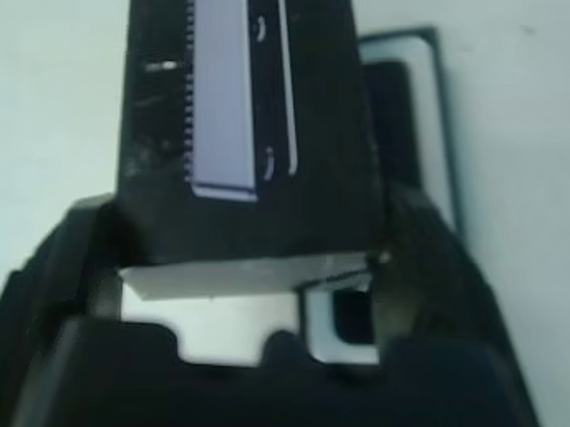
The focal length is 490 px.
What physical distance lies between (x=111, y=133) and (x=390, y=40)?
0.116m

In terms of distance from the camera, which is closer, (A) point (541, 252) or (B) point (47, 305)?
(B) point (47, 305)

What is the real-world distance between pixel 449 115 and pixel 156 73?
0.107 meters

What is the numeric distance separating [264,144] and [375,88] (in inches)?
2.68

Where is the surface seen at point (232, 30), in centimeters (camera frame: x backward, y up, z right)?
(-11.9, 4.4, -1.3)

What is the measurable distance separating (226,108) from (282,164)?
19mm

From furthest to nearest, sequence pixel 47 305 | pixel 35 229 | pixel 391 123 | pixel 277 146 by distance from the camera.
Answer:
pixel 35 229
pixel 391 123
pixel 277 146
pixel 47 305

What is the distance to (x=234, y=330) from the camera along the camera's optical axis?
0.170 metres

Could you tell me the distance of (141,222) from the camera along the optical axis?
101 millimetres

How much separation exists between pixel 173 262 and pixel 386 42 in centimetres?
10.8

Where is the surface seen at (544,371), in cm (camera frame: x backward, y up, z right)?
(-14.9, -4.7, 7.7)

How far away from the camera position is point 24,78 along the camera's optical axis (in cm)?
22.1

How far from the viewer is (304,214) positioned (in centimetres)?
10.1

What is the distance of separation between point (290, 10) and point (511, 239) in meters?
0.099

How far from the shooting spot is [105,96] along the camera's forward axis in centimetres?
21.0

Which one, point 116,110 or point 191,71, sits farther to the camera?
point 116,110

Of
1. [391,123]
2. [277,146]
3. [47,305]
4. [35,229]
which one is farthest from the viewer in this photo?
[35,229]

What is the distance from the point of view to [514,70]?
17.9 centimetres

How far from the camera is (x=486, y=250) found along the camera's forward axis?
6.36 inches

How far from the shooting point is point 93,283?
81 mm

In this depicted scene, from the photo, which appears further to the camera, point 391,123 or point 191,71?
point 391,123

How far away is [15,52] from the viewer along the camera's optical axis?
0.741ft

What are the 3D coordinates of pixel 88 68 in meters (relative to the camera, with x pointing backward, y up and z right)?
(-0.216, 0.065, -0.087)
